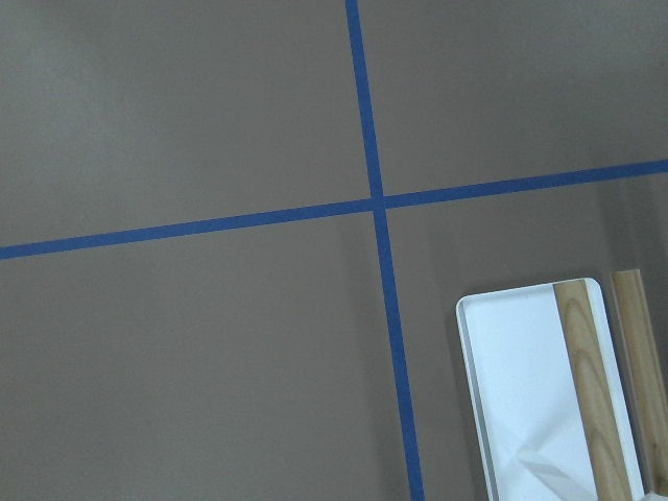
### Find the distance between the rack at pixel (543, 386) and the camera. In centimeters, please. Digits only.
35.7

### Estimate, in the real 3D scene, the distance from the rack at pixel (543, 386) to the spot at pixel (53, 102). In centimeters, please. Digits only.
45.8

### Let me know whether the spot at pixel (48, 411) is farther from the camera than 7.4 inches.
yes

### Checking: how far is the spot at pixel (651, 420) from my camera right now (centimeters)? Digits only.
25.9

